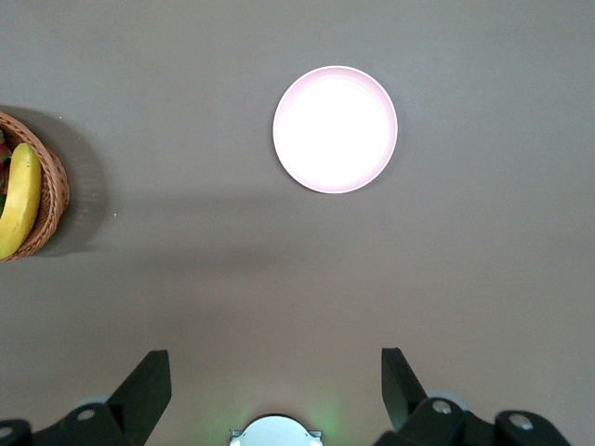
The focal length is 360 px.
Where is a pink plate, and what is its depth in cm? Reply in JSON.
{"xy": [336, 127], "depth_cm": 57.5}
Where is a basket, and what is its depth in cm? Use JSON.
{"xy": [54, 183], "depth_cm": 53.9}
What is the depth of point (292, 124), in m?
0.571
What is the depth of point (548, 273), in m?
0.639
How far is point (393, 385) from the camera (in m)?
0.128
